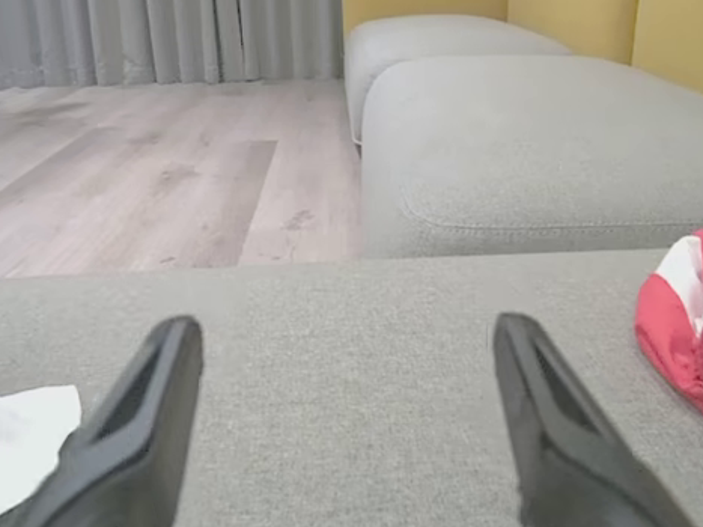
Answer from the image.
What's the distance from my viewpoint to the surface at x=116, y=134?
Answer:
258 cm.
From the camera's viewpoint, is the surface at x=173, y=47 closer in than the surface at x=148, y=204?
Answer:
Nope.
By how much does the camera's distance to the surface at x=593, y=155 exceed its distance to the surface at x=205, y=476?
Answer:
50 cm.
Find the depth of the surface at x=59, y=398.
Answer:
31 cm.
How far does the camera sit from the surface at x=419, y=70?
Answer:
145 cm.
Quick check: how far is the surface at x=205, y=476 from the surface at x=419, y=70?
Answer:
128 cm.
